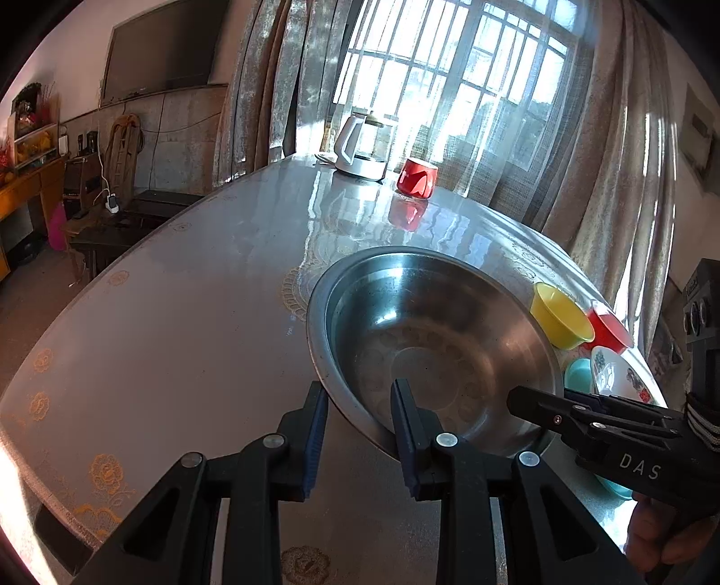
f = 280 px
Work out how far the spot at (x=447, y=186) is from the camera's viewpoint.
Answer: Looking through the camera, the spot at (x=447, y=186) is about 1031mm away.
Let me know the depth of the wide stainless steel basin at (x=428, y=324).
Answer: The z-distance from the camera to the wide stainless steel basin at (x=428, y=324) is 223mm.
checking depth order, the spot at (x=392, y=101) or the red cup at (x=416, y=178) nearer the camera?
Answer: Looking at the spot at (x=392, y=101) and the red cup at (x=416, y=178), what sits nearer the lens is the red cup at (x=416, y=178).
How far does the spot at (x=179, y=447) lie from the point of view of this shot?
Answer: Seen from the camera, the spot at (x=179, y=447) lies at a depth of 124mm.
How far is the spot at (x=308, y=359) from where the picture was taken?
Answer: The depth of the spot at (x=308, y=359) is 199mm.
